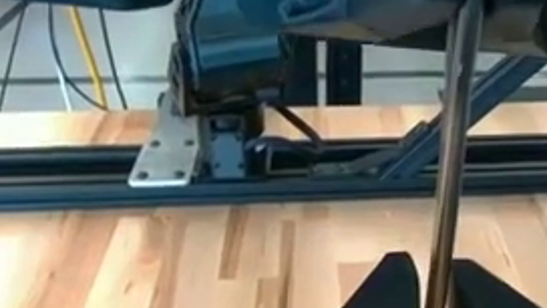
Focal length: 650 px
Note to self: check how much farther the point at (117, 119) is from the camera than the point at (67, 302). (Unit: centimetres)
Along the optical axis, the point at (117, 119) is offset behind the point at (67, 302) by 22.8 centimeters.

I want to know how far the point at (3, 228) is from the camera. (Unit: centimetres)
The z-distance from the camera to the point at (3, 228) is 55.2 centimeters.

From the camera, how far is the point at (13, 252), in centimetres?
From the viewpoint of this photo, the point at (13, 252) is 52.3 centimeters away.

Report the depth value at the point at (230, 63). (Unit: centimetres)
From the viewpoint of this photo, the point at (230, 63) is 50.0 centimeters away.

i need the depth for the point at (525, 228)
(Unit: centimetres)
Relative to the camera, the point at (525, 228) sits at a depth of 50.4 centimeters.

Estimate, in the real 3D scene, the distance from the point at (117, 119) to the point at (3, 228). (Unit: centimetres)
The direct distance between the point at (117, 119) and the point at (3, 228) works out to 18.2 centimeters.

